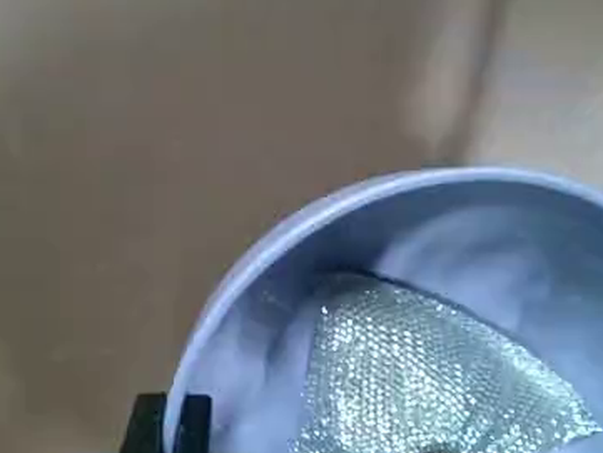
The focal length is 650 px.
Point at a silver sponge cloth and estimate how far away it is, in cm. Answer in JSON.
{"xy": [413, 378], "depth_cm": 17.7}
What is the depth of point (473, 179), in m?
0.148
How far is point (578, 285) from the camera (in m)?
0.160
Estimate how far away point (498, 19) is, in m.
0.176
